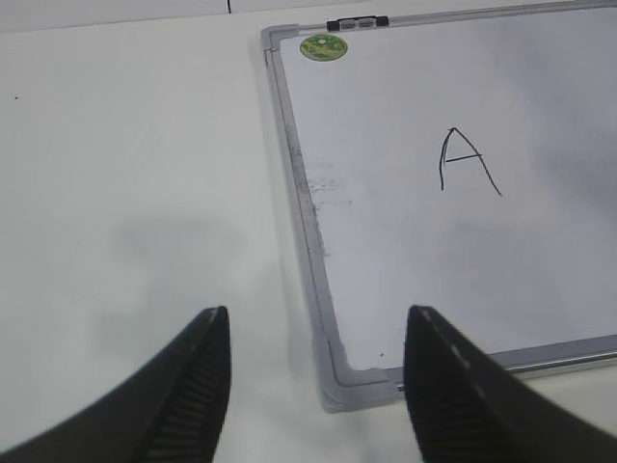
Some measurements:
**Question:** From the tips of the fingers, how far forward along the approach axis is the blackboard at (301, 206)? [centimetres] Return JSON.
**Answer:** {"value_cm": 28}

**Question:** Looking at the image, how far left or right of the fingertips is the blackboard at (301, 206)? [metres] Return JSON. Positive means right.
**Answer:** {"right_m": -0.01}

